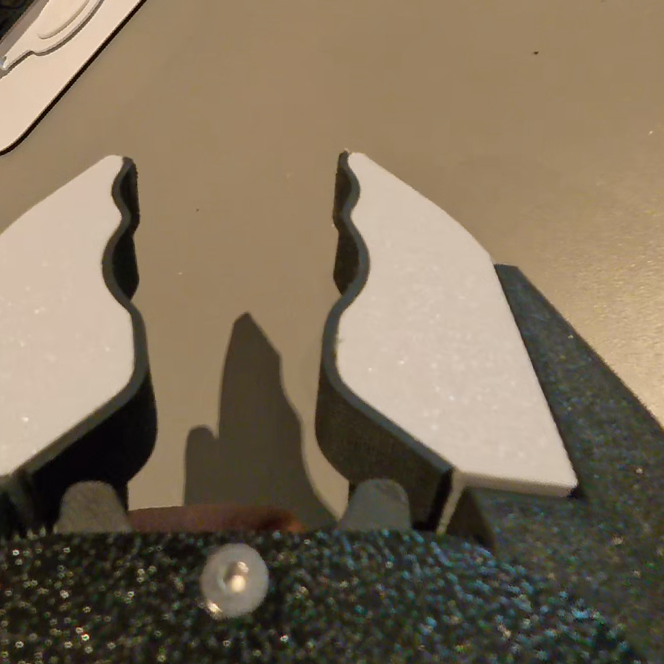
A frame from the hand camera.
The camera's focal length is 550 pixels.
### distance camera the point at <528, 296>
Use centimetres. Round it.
10 cm from the camera.

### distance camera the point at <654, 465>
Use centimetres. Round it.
8 cm from the camera.

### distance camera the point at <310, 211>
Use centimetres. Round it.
19 cm from the camera.

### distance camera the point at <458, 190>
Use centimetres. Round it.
17 cm from the camera.

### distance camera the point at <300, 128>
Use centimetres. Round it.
21 cm from the camera.

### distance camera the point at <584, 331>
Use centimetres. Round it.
15 cm from the camera.

